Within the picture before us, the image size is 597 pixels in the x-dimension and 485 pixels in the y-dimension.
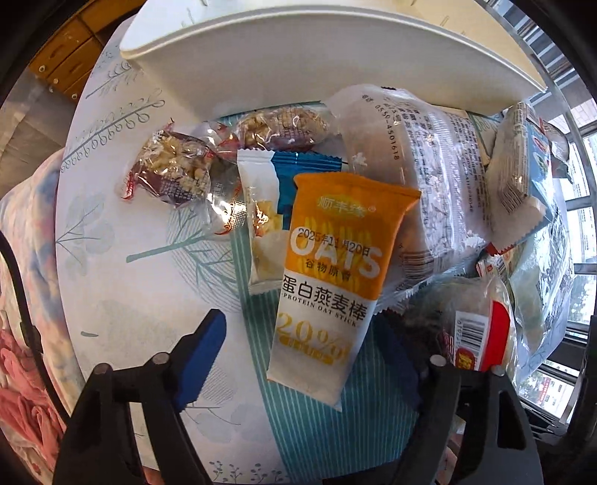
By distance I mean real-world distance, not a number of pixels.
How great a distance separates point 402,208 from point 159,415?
0.362 ft

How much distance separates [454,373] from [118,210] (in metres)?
0.231

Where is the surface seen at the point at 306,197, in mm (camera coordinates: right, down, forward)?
(4, -25, 103)

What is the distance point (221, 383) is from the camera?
14.4cm

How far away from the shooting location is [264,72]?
9.2 centimetres

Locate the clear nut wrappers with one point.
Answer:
[175, 168]

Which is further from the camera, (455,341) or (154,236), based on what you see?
(154,236)

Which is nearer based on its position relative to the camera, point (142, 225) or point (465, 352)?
point (465, 352)

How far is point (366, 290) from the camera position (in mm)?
94

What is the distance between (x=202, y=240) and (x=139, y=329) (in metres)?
0.092

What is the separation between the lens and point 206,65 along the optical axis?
0.075 metres

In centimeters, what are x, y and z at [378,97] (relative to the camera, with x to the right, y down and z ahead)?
(4.5, -8.4, 9.8)

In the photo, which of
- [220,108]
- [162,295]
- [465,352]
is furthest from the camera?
[162,295]

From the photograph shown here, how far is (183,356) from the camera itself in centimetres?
7.0

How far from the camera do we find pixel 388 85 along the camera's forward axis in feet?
0.365

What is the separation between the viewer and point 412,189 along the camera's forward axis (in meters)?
0.087

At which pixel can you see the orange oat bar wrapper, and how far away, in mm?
[328,276], 101 mm

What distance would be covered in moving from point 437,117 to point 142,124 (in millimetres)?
224

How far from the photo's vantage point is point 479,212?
100 mm
